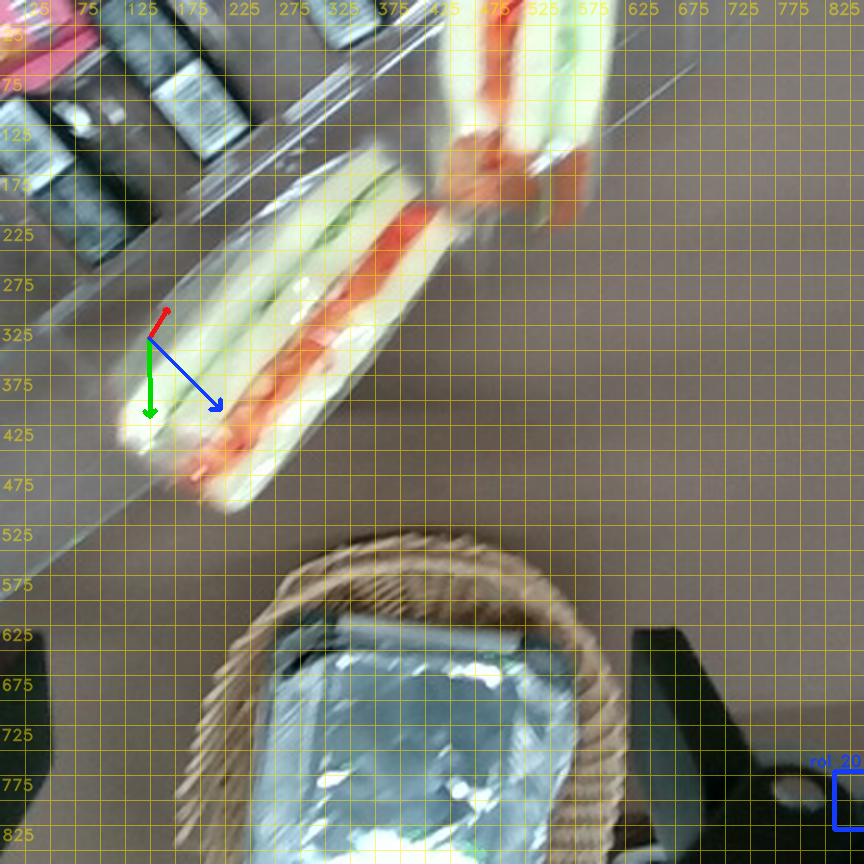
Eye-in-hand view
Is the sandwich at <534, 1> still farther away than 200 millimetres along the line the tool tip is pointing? No.
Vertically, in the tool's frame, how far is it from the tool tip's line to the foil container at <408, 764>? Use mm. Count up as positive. -242
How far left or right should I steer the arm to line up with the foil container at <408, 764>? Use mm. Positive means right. 5
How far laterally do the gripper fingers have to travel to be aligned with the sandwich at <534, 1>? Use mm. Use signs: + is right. 46
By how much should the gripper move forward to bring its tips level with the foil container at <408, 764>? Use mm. 349
